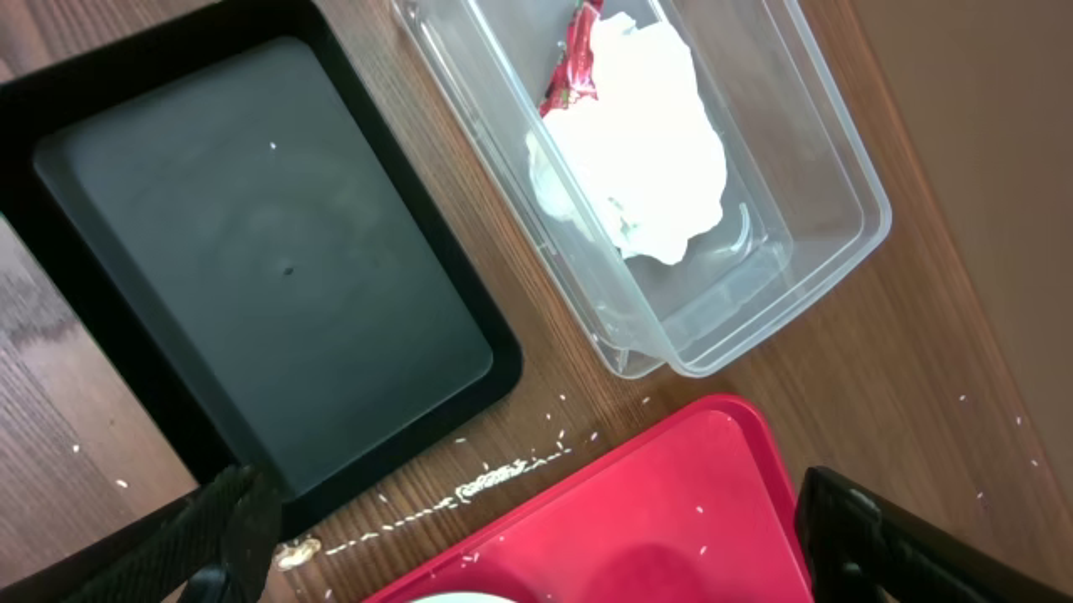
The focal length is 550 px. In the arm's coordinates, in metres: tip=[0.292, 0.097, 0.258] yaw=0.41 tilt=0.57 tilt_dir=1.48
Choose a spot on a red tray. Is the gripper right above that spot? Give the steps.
Red tray: at (661, 526)
Going straight down, the gripper lands at: (410, 369)
Gap right in the picture ≈ 0.184 m
Gap up in the picture ≈ -0.120 m
Picture right, in the arm's axes = (cos(yaw), sin(yaw)) = (cos(0.41), sin(0.41)) = (0.917, 0.399)
Picture up, in the arm's axes = (-sin(yaw), cos(yaw)) = (-0.399, 0.917)
Move = gap right · picture right + gap up · picture up = 0.184 · (0.917, 0.399) + (-0.120) · (-0.399, 0.917) = (0.217, -0.037) m
New position = tip + move = (0.292, 0.097) + (0.217, -0.037) = (0.509, 0.060) m
Length of the move = √(0.217² + (-0.037)²) = 0.220 m
Lined up (within 0.02 m)? 0.220 ≥ 0.02, so no
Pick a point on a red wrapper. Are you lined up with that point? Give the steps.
Red wrapper: at (572, 86)
Going straight down, the gripper lands at: (410, 369)
Gap right in the picture ≈ 0.100 m
Gap up in the picture ≈ 0.189 m
Picture right, in the arm's axes = (cos(yaw), sin(yaw)) = (cos(0.41), sin(0.41)) = (0.917, 0.399)
Picture up, in the arm's axes = (-sin(yaw), cos(yaw)) = (-0.399, 0.917)
Move = gap right · picture right + gap up · picture up = 0.100 · (0.917, 0.399) + 0.189 · (-0.399, 0.917) = (0.016, 0.213) m
New position = tip + move = (0.292, 0.097) + (0.016, 0.213) = (0.308, 0.310) m
Length of the move = √(0.016² + 0.213²) = 0.214 m
Lined up (within 0.02 m)? 0.214 ≥ 0.02, so no
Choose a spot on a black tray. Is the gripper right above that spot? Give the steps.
Black tray: at (292, 319)
Going straight down, the gripper lands at: (410, 369)
Gap right in the picture ≈ -0.072 m
Gap up in the picture ≈ 0.032 m
Picture right, in the arm's axes = (cos(yaw), sin(yaw)) = (cos(0.41), sin(0.41)) = (0.917, 0.399)
Picture up, in the arm's axes = (-sin(yaw), cos(yaw)) = (-0.399, 0.917)
Move = gap right · picture right + gap up · picture up = -0.072 · (0.917, 0.399) + 0.032 · (-0.399, 0.917) = (-0.079, 0.001) m
New position = tip + move = (0.292, 0.097) + (-0.079, 0.001) = (0.213, 0.098) m
Length of the move = √((-0.079)² + 0.001²) = 0.079 m
Lined up (within 0.02 m)? 0.079 ≥ 0.02, so no
